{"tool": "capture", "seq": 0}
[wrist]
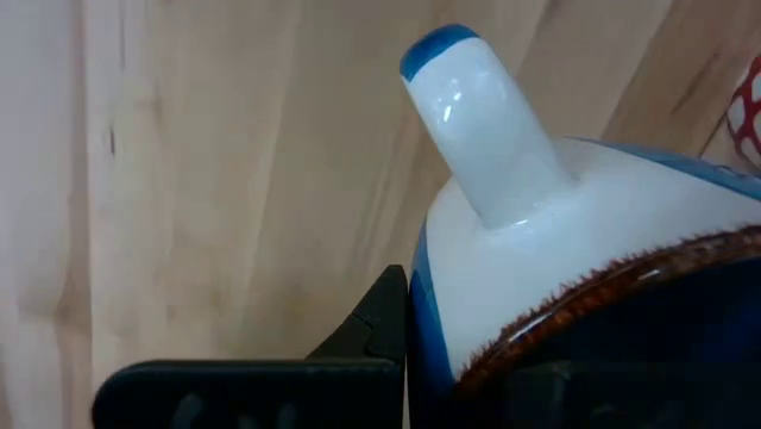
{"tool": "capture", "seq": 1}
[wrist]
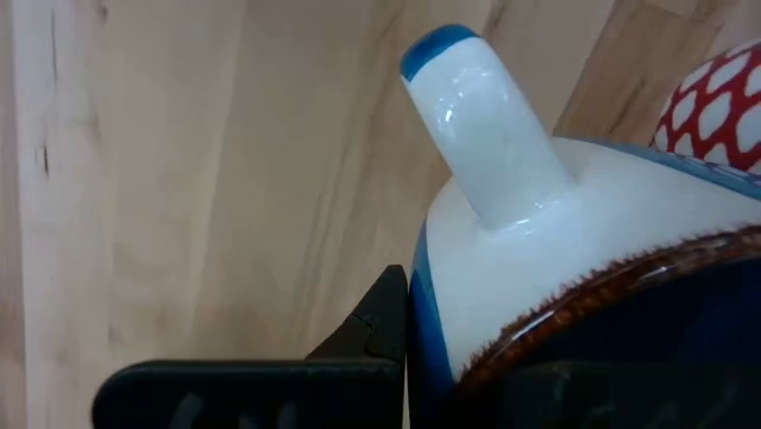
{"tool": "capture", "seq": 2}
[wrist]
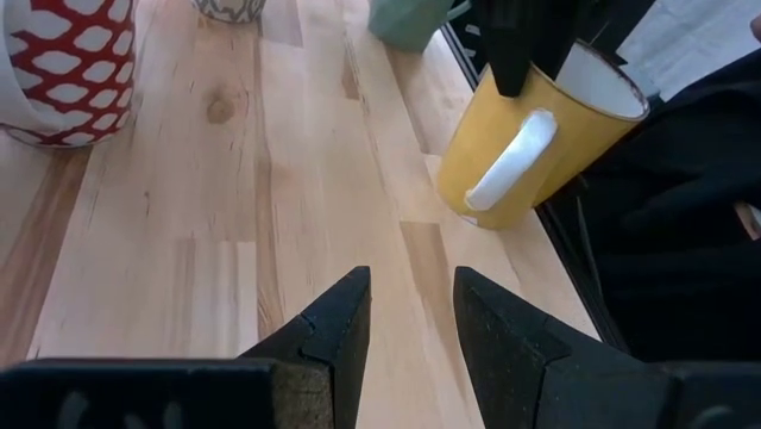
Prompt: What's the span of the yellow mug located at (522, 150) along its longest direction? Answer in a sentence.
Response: The longest measurement of the yellow mug located at (522, 150) is around 13.8 cm.

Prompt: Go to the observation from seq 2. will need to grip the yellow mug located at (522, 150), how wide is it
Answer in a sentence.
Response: A grasp on the yellow mug located at (522, 150) requires a jaw opening of about 8.2 cm.

